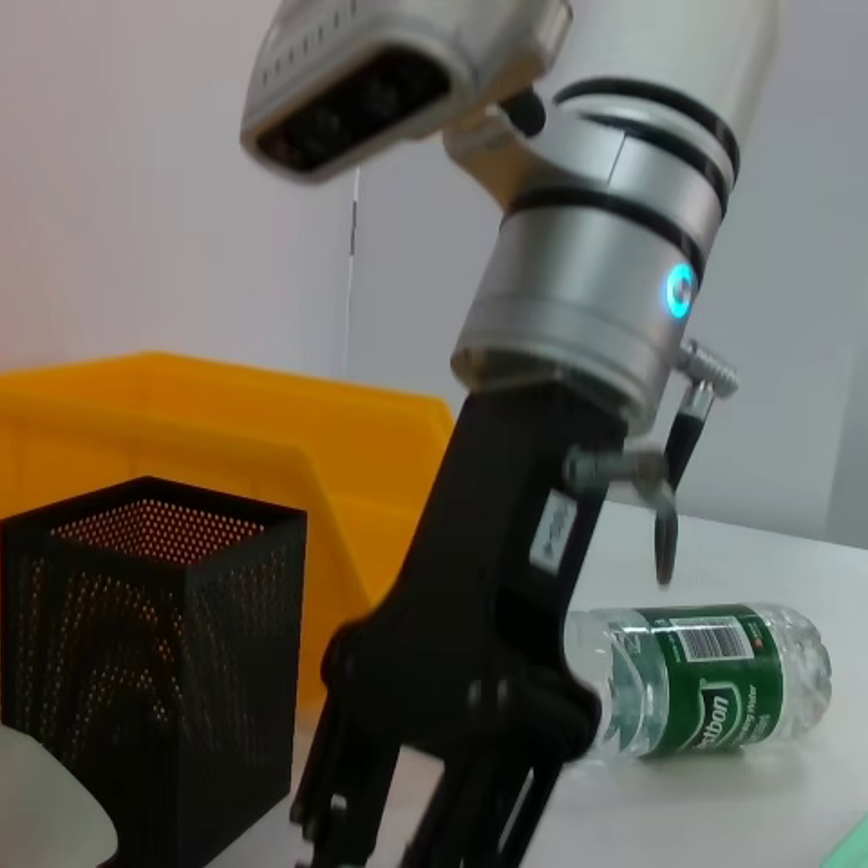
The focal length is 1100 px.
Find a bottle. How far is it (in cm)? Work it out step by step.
Pixel: (698, 679)
Opposite edges: (696, 608), (701, 751)
Size in pixels = sqrt((701 - 696)**2 + (751 - 608)**2) = 143 px
Real size ~ 5.8 cm
Distance = focal length * real size / size in pixels = 1100 * 5.8 / 143 = 44.6 cm
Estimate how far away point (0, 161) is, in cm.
55.5
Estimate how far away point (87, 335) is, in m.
0.638
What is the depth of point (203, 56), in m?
0.690
